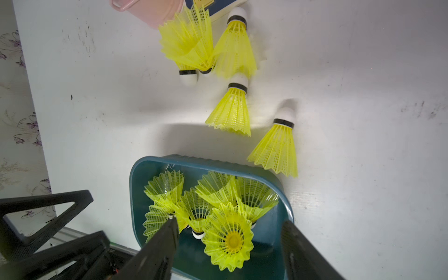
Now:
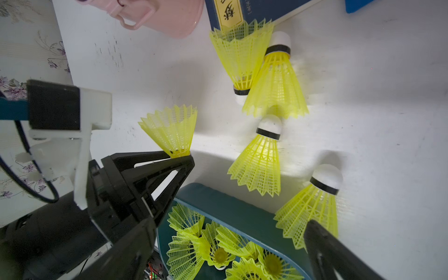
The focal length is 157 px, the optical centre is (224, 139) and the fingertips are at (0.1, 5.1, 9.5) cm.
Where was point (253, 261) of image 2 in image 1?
[231, 206]
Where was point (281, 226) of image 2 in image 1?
[259, 162]
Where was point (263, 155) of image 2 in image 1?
[234, 102]
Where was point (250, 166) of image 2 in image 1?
[224, 111]
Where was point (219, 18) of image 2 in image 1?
[194, 0]
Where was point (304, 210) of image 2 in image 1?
[275, 143]
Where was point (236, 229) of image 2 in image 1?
[215, 167]
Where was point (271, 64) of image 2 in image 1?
[232, 30]
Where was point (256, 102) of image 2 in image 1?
[224, 67]
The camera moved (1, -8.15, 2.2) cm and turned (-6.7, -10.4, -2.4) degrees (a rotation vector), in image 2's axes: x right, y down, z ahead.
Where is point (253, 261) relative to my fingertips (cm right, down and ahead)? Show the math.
Match in image 1: (231, 206)
Lens distortion: small
Without the rotation = (231, 206) rotated by (6.7, 10.4, 2.4) degrees = (257, 187)
Parallax in y = 187 - 261 = -74 px
Pixels from centre = 187 - 139 = 48 px
Depth = (focal length * move down - pixels from centre * move ahead) / parallax = (157 * (-8.15) - 48 * 2.2) / (-74) = (-1279.55 - 105.6) / (-74) = -1385.15 / (-74) = 18.7 cm
Right of the camera ~ 3.4 cm
Down from the camera ~ 13.6 cm
From the fingertips = (right, down, depth) - fingertips = (3.4, 13.6, 18.7) - (0.1, 5.1, 9.5) = (3.3, 8.5, 9.2) cm
Would the fingertips close on that exact spot? no
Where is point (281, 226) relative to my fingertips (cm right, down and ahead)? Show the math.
Match in image 1: (259, 162)
Lens distortion: small
Without the rotation = (259, 162) rotated by (6.7, 10.4, 2.4) degrees = (289, 146)
Parallax in y = 146 - 226 = -80 px
Pixels from centre = 146 - 139 = 7 px
Depth = (focal length * move down - pixels from centre * move ahead) / parallax = (157 * (-8.15) - 7 * 2.2) / (-80) = (-1279.55 - 15.4) / (-80) = -1294.95 / (-80) = 16.2 cm
Right of the camera ~ 5.8 cm
Down from the camera ~ 8.4 cm
From the fingertips = (right, down, depth) - fingertips = (5.8, 8.4, 16.2) - (0.1, 5.1, 9.5) = (5.7, 3.3, 6.7) cm
Would the fingertips close on that exact spot? no
